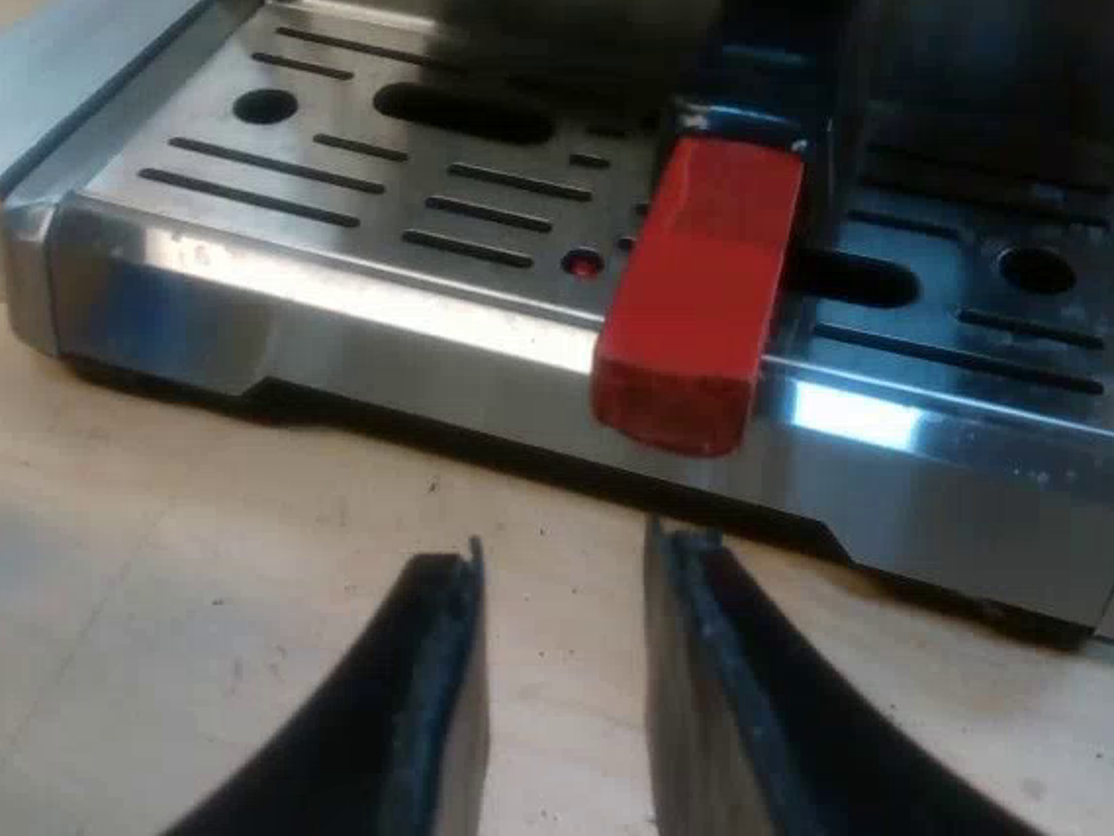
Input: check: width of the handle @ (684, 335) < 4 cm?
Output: yes
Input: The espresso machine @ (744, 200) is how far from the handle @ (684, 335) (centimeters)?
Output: Roughly 2.9 cm in a straight line.
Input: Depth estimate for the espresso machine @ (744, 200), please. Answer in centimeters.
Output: Roughly 17.1 cm from the viewpoint.
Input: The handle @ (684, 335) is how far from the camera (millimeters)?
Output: 153 mm.
